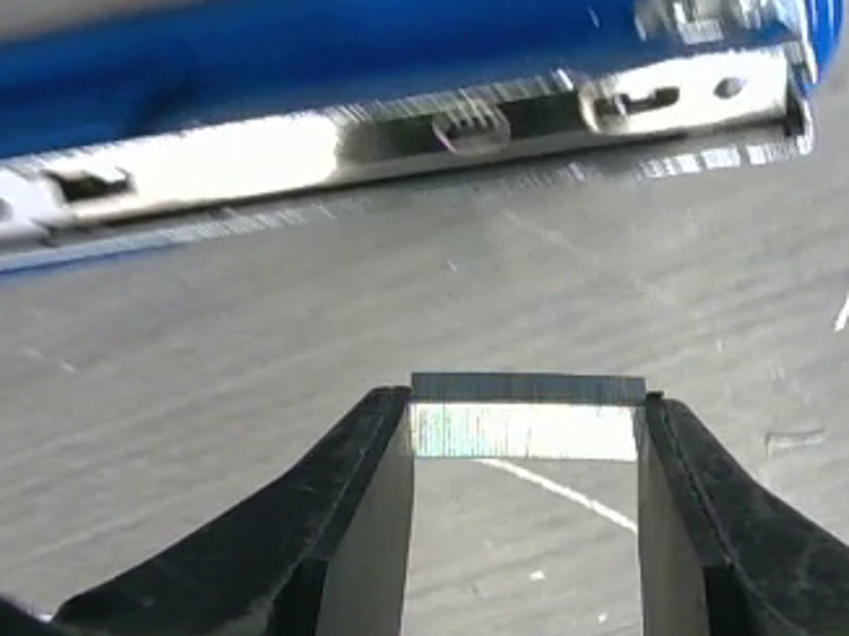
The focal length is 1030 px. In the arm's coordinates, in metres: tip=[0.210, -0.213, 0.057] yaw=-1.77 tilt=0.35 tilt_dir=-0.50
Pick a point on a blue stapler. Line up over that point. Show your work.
Blue stapler: pixel (128, 134)
Where the gripper would land: (515, 403)
Offset right in the image ~ -0.053 m
Offset up in the image ~ 0.037 m
Image right, in the arm's axes = (cos(yaw), sin(yaw)) = (cos(-1.77), sin(-1.77)) = (-0.198, -0.980)
Image up, in the arm's axes = (-sin(yaw), cos(yaw)) = (0.980, -0.198)
Move = offset right * image right + offset up * image up = -0.053 * (-0.198, -0.980) + 0.037 * (0.980, -0.198) = (0.047, 0.045) m
New position = tip + move = (0.210, -0.213) + (0.047, 0.045) = (0.257, -0.168) m
Length of the move = sqrt(0.047**2 + 0.045**2) = 0.065 m
Lined up to begin with (within 0.02 m)? 0.065 >= 0.02, so no
